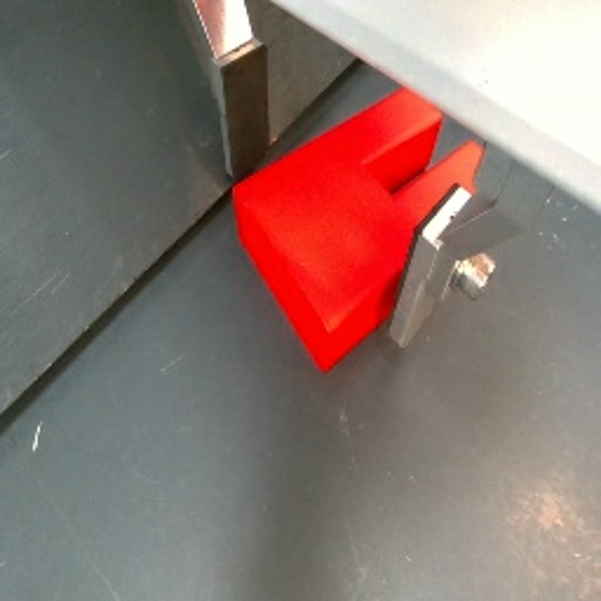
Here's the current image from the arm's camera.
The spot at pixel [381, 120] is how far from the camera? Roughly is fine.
17 cm.
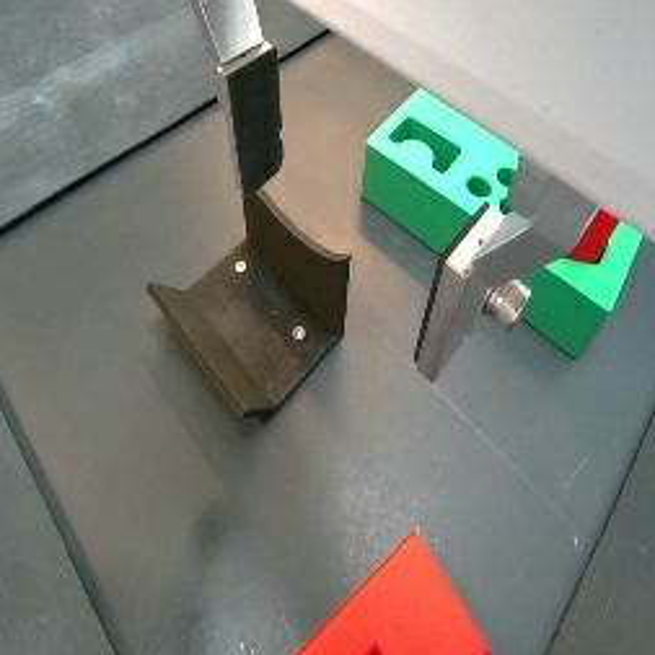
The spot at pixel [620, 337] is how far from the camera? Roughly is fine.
35 cm.
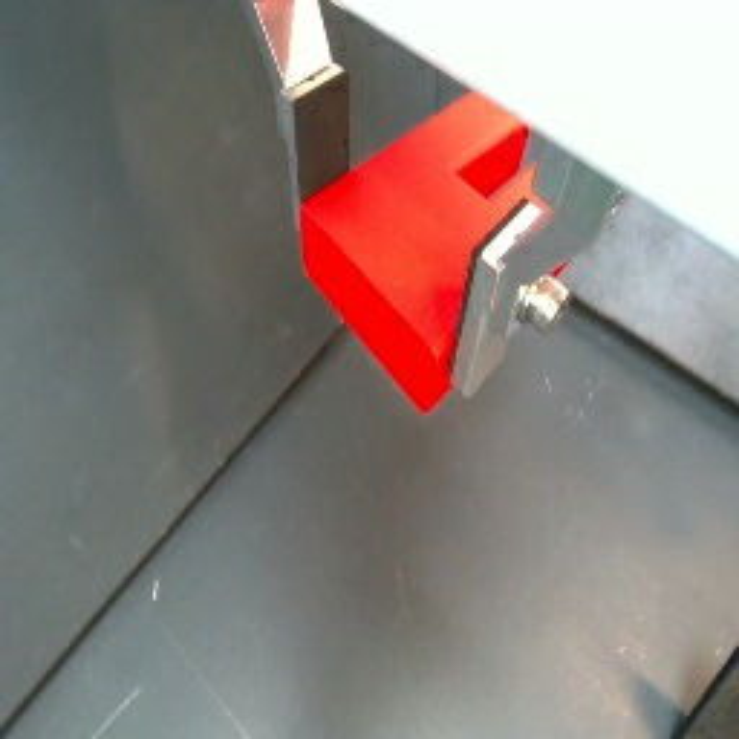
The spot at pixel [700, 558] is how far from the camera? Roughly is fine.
22 cm.
